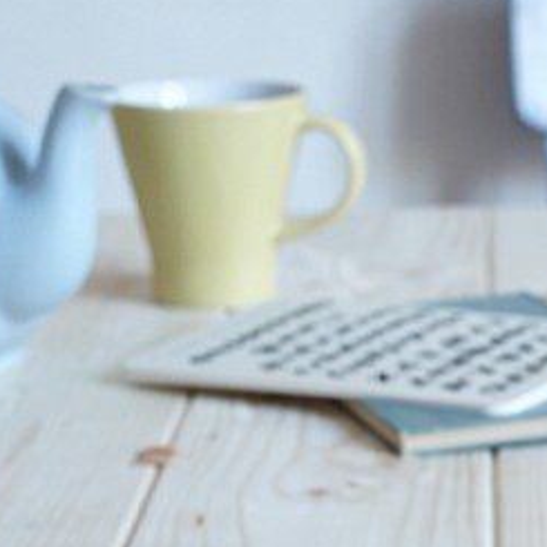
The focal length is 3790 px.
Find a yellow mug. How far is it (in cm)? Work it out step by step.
Location: (222, 181)
Endpoints: (215, 83), (231, 304)
Span in the image = √((231 − 215)² + (304 − 83)²) = 222 px
True span ≈ 11.0 cm
Distance from the camera = focal length × true span ÷ span in the image = 3790 × 11.0 ÷ 222 = 187.8 cm
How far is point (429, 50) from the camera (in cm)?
269.2
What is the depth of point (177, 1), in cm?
266.9
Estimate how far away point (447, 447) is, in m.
1.669
